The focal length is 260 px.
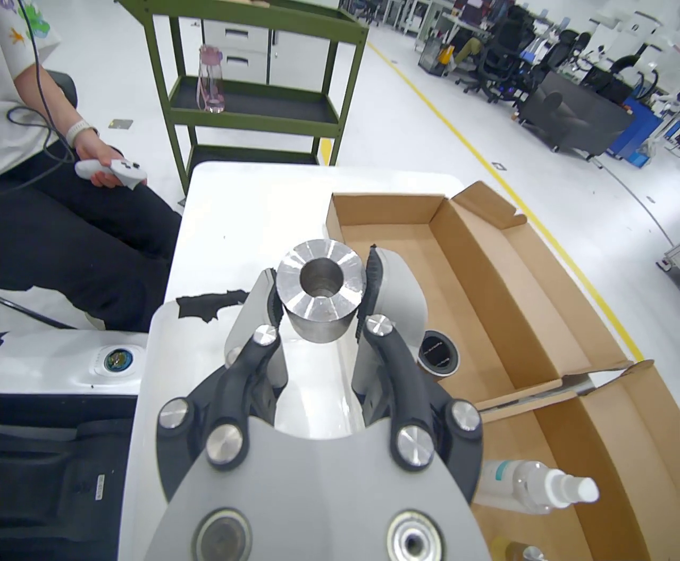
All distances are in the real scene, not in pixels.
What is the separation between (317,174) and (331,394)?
0.420 m

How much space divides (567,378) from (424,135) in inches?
92.98

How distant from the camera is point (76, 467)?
43.0 centimetres

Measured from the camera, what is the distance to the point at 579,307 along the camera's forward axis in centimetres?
44.1

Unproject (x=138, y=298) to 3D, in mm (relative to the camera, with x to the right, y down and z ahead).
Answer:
(-400, 36, 480)

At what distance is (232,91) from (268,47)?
63.0 cm

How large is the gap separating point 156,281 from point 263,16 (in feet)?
2.491

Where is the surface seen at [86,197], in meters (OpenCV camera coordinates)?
(-0.514, -0.168, 0.466)

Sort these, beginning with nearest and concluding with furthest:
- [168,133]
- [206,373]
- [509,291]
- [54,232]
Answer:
[206,373] < [509,291] < [54,232] < [168,133]

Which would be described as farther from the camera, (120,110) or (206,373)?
(120,110)

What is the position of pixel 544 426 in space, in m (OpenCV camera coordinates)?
(0.254, 0.182, 0.310)

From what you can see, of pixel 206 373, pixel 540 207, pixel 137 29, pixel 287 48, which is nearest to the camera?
pixel 206 373

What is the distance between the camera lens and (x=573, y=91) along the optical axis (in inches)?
91.66

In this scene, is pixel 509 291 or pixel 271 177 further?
pixel 271 177

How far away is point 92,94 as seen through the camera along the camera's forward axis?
1.517 m

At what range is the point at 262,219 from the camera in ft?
1.396

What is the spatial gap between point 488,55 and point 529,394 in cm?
458.7

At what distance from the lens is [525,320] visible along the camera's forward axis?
1.062 feet

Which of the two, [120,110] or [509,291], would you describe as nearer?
[509,291]

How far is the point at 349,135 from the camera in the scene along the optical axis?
1893mm

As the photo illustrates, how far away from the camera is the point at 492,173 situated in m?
1.995

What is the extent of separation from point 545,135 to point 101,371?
4242 mm

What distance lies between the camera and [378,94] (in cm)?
253.8
